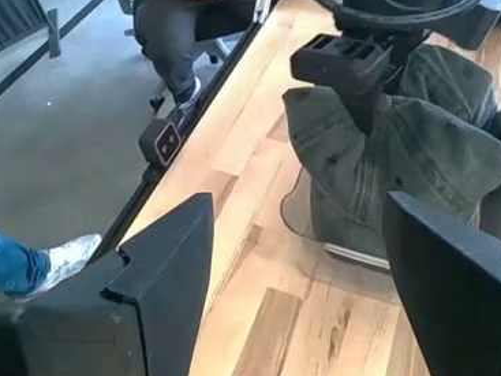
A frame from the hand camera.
What is the fingertip distance to the hat at [426, 155]?

0.251 meters

